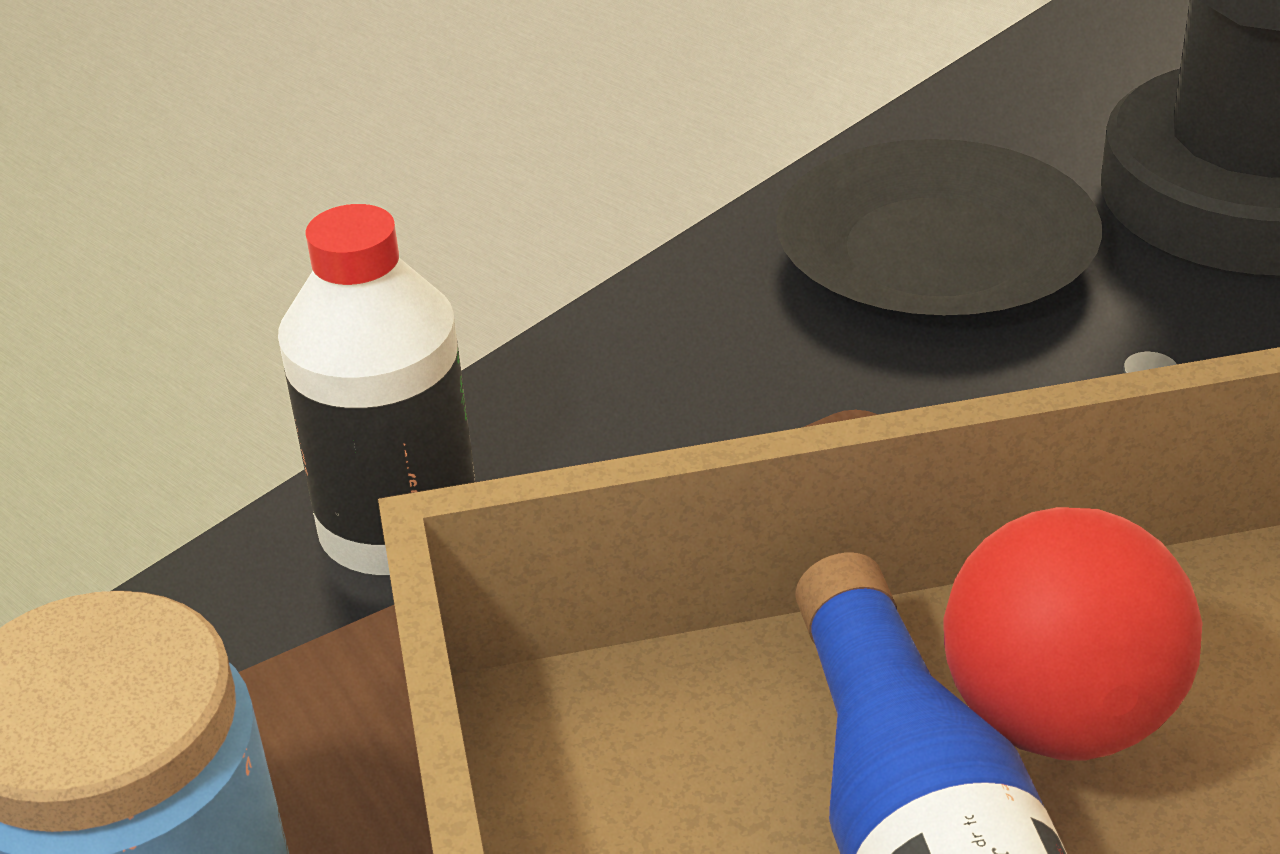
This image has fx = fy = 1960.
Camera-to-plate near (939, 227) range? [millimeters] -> around 873 mm
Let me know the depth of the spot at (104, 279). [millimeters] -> around 2353 mm
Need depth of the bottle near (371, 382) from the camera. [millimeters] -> around 663 mm
